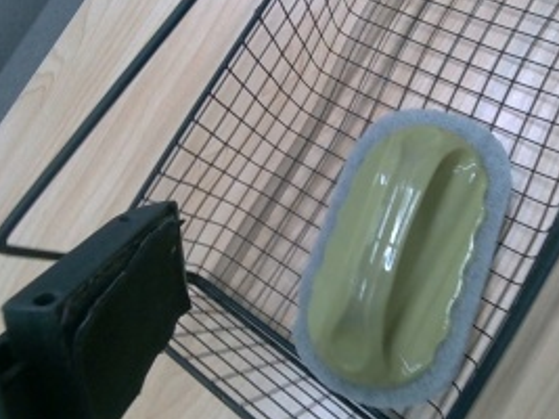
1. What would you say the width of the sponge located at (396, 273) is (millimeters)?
76 millimeters
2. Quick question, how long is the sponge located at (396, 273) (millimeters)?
134 millimeters
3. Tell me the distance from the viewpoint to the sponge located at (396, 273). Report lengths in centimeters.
18.1 centimeters
